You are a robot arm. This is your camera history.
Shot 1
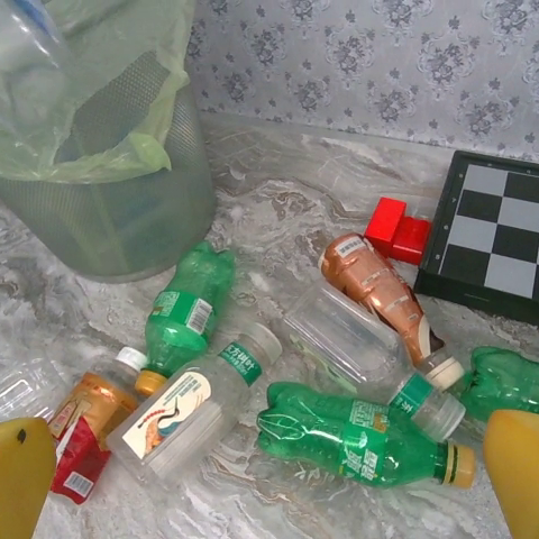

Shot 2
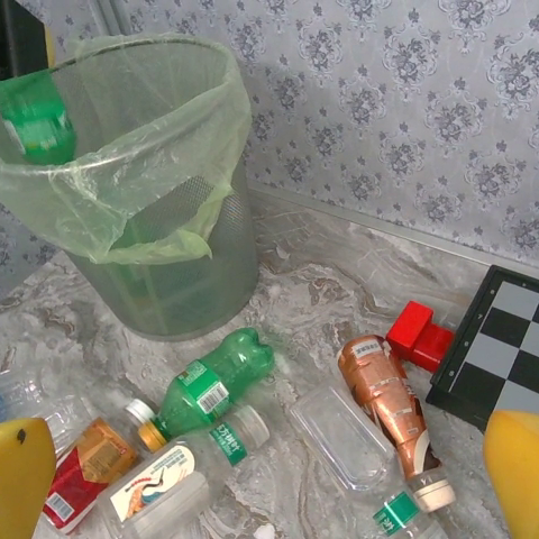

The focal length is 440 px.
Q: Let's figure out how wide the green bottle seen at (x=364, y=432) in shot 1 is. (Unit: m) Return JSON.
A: {"answer_m": 0.057}
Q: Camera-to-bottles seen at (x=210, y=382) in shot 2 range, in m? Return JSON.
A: {"answer_m": 0.448}
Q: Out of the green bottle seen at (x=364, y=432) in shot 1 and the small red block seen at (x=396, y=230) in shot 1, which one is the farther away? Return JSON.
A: {"answer": "small red block"}
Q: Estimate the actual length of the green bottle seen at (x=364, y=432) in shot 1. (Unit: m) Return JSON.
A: {"answer_m": 0.160}
